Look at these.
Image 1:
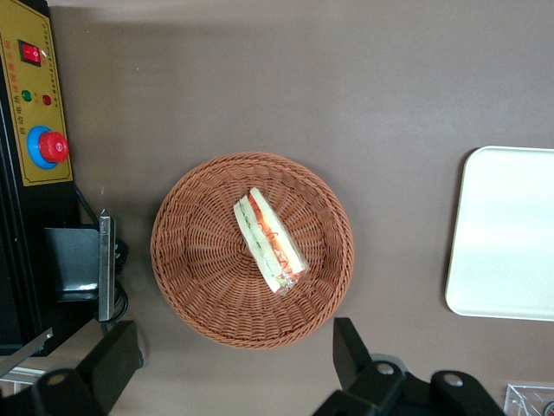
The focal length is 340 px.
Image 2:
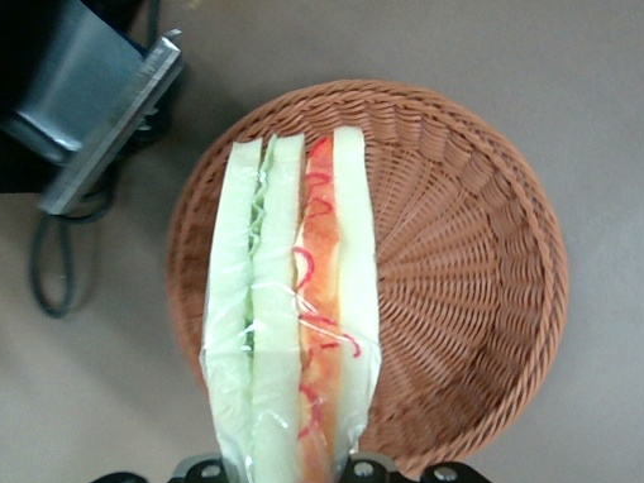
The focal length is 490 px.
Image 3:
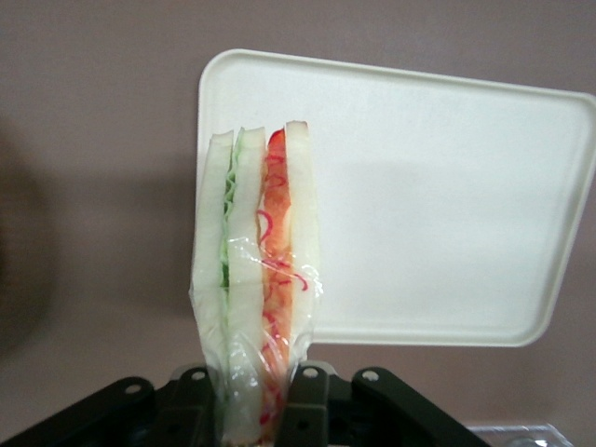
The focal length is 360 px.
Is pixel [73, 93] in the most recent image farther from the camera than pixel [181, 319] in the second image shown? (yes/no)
no
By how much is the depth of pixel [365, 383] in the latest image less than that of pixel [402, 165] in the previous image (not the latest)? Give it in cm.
26.5
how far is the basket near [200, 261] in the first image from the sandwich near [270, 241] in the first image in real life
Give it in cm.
13.7
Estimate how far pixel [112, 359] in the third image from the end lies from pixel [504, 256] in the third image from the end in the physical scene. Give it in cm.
56.9
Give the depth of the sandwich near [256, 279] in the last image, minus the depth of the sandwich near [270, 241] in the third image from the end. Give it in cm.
-32.0
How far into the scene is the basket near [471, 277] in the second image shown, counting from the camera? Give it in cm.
37.0
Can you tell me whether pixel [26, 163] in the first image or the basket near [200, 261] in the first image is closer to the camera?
pixel [26, 163] in the first image
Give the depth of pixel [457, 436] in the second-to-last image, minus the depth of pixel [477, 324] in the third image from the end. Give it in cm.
-19.3
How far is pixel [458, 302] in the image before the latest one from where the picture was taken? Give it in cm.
37.3
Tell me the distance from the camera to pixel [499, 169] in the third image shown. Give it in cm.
35.2
